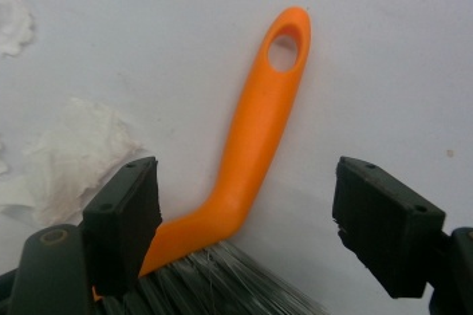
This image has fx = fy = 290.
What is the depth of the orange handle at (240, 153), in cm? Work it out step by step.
Physical size ≈ 12.0 cm
Opposite edges: (184, 255), (310, 28)
Size in the image = √((310 - 184)² + (255 - 28)²) = 260 px
Distance from the camera = focal length · physical size / size in the image = 290 · 12.0 / 260 = 13.4 cm
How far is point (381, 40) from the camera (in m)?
0.152
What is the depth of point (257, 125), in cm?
13.1
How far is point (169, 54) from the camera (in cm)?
15.1
